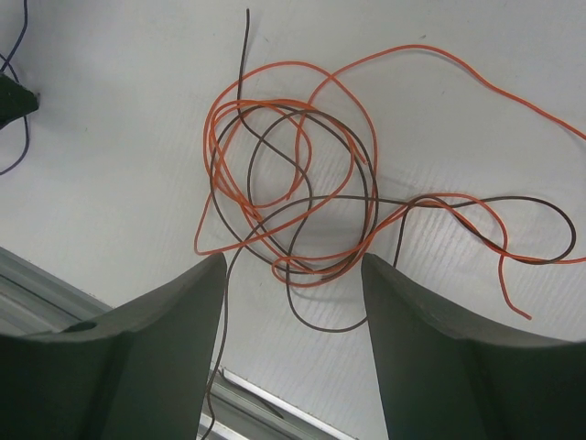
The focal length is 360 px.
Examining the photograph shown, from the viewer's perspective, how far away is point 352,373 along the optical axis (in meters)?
0.242

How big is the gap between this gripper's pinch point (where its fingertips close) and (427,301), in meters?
0.066

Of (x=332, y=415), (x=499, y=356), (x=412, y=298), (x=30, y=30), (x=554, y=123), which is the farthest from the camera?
(x=30, y=30)

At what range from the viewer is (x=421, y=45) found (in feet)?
0.703

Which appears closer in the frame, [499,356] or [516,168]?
[499,356]

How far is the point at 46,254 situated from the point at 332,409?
252mm

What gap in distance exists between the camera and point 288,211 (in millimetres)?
240

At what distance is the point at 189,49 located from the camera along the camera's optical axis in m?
0.246

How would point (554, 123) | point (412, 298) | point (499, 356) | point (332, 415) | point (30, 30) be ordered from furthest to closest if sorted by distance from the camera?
point (30, 30) → point (332, 415) → point (554, 123) → point (412, 298) → point (499, 356)

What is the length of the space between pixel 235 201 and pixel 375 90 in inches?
4.57

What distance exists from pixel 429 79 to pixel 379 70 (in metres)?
0.031

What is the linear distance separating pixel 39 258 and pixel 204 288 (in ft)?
0.800

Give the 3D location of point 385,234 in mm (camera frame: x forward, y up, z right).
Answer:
(229, -6, 59)

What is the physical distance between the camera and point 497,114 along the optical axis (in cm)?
21.1

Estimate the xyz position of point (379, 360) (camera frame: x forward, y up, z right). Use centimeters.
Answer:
(12.1, -4.6, 2.9)

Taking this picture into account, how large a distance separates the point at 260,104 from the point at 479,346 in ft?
0.664

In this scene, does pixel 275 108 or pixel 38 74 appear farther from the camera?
pixel 38 74

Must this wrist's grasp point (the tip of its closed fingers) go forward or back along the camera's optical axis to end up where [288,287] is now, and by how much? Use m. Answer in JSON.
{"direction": "forward", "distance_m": 0.096}

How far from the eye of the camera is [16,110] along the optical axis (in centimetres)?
25.3

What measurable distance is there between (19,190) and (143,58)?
14.8 cm

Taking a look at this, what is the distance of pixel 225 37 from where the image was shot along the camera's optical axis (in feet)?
0.788

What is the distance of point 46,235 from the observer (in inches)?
11.12

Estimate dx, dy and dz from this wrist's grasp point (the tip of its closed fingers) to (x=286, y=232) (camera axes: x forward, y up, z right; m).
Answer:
(0.092, 0.012, -0.004)

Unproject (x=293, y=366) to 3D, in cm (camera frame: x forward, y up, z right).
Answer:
(25.0, -9.9, 0.0)

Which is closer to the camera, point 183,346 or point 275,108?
point 183,346

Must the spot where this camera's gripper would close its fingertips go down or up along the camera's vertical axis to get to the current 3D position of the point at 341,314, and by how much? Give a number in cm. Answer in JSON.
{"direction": "down", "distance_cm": 4.3}

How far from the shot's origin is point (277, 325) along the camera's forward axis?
0.250 m
